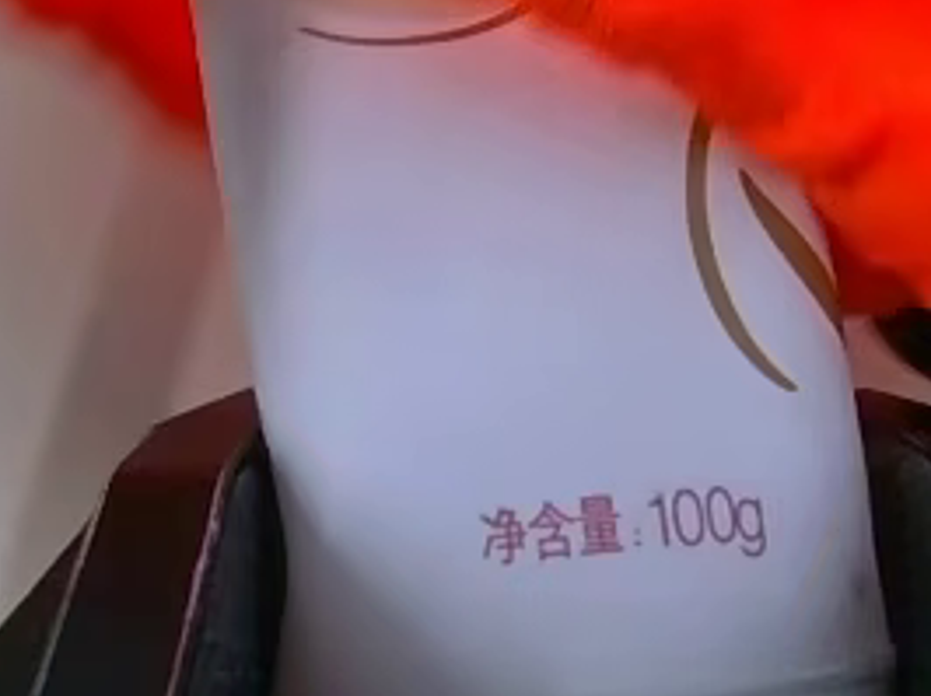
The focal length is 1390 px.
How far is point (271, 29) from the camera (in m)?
0.084
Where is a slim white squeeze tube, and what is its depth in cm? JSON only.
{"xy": [582, 680], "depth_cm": 7.4}
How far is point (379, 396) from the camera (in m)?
0.080
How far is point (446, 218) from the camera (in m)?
0.081
